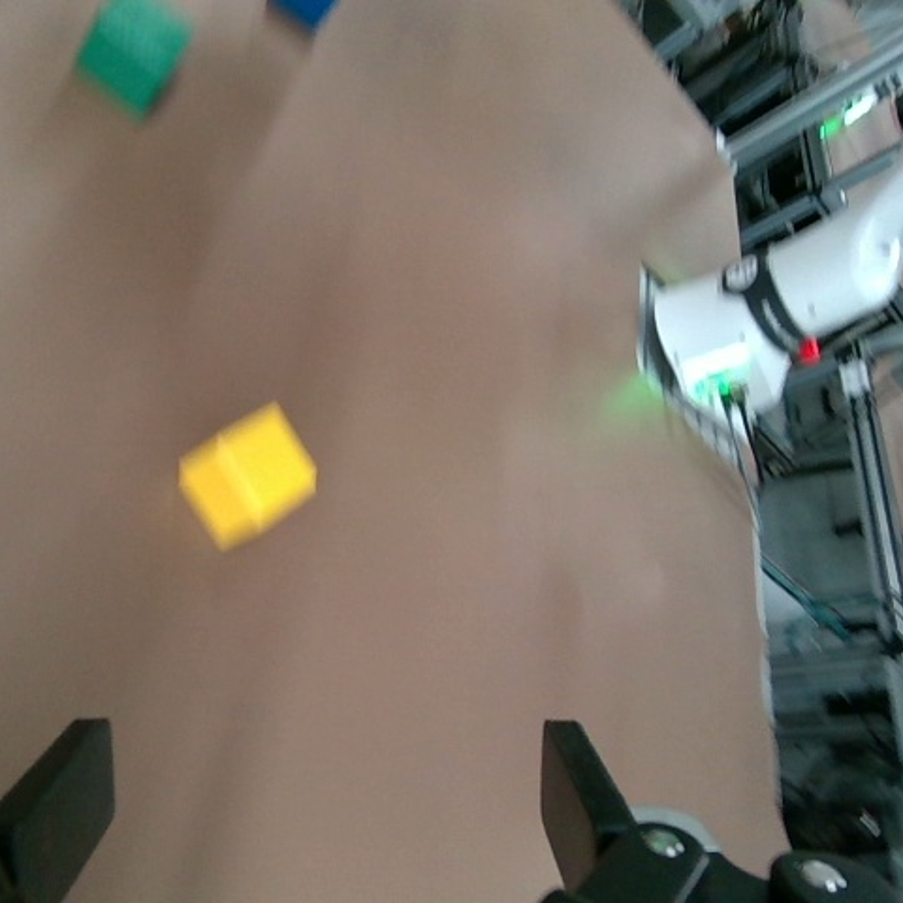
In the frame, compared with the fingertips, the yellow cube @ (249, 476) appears higher.
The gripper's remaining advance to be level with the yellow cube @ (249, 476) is 23.8cm.
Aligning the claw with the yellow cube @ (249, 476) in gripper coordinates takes 6.0cm left and 3.2cm up.
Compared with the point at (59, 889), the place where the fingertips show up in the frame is higher.
